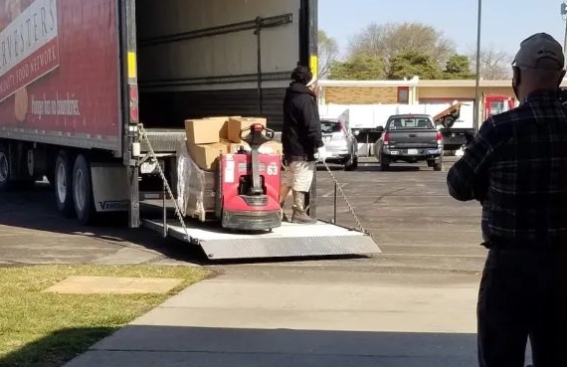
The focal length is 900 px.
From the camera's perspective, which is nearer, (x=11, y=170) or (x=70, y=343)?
(x=70, y=343)

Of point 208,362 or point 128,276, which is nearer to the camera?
point 208,362

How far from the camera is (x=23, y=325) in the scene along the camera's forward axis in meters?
7.14

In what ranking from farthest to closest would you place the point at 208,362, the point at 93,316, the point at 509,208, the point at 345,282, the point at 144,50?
the point at 144,50 > the point at 345,282 > the point at 93,316 > the point at 208,362 > the point at 509,208

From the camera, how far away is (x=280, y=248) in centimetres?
1030

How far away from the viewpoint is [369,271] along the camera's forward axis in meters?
9.85

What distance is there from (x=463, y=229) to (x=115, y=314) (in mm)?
7312

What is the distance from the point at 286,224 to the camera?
11.7 meters

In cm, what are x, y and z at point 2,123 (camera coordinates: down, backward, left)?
(-115, -1756, 542)

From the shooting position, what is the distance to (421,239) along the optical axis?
1257cm

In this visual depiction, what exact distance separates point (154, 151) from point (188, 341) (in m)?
5.40

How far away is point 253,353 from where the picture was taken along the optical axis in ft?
20.8

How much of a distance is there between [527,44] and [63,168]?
12190 mm

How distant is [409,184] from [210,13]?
9.13m

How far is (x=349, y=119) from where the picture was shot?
39.2m

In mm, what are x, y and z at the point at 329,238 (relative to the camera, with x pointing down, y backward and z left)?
(638, -10537, -539)

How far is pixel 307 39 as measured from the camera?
1163 cm

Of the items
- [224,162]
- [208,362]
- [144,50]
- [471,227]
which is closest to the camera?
[208,362]

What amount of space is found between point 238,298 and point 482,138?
496 centimetres

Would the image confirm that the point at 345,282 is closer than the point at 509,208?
No

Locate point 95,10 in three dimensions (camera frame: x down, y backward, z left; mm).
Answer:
(-2311, -12140, 2503)

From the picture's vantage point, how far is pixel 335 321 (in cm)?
731

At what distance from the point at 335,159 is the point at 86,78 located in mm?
15833
